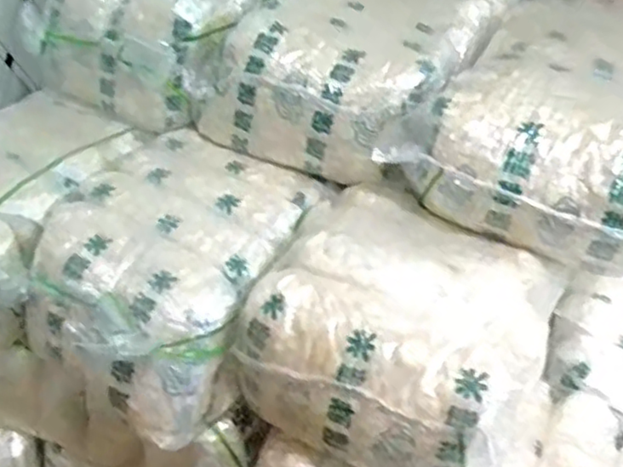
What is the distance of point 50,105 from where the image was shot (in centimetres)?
99.1

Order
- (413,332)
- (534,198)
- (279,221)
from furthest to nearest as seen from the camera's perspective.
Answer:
(279,221)
(534,198)
(413,332)

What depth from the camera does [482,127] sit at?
736mm

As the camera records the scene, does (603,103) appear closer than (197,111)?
Yes

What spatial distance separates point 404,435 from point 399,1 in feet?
2.136

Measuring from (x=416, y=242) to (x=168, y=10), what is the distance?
1.529 ft

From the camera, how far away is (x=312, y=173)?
89.3cm

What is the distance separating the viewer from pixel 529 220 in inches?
29.17

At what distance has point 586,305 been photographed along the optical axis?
991mm

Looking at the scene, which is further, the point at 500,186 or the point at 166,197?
the point at 166,197

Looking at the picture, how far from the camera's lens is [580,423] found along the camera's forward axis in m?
0.811

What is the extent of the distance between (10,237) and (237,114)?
1.077 ft

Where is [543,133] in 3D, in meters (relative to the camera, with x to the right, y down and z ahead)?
(0.257, -0.111, 0.728)

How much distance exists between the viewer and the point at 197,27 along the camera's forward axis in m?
0.889

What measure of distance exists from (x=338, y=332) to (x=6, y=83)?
2.495ft

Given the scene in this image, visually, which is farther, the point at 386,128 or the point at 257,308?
the point at 386,128

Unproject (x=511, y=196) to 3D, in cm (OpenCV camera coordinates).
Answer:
(22.1, -4.2, 72.9)

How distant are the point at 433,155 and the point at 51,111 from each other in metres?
0.597

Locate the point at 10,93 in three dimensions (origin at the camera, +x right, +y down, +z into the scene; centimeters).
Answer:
(-51.1, -23.8, 108.4)

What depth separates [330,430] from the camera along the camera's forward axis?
2.236 ft

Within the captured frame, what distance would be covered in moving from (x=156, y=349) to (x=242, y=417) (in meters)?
0.191

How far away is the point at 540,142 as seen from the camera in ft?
2.381

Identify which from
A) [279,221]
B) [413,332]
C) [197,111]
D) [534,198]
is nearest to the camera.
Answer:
[413,332]
